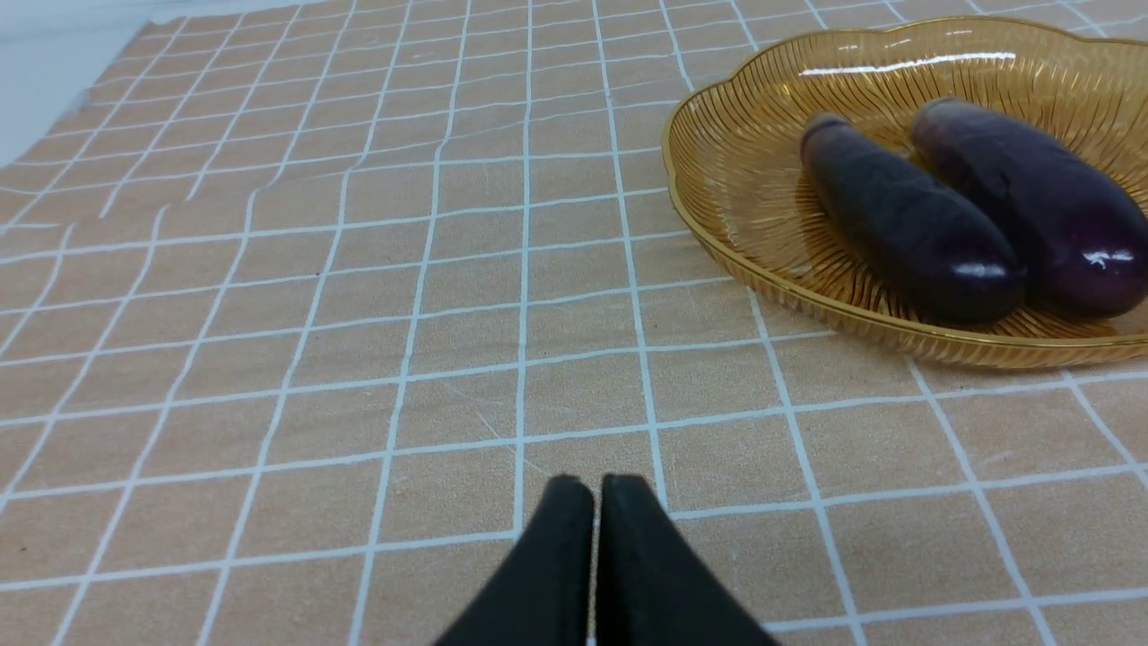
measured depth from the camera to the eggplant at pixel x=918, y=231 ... 11 in
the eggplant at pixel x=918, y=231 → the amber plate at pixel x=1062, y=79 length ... 6 in
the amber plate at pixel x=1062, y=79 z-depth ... 15 in
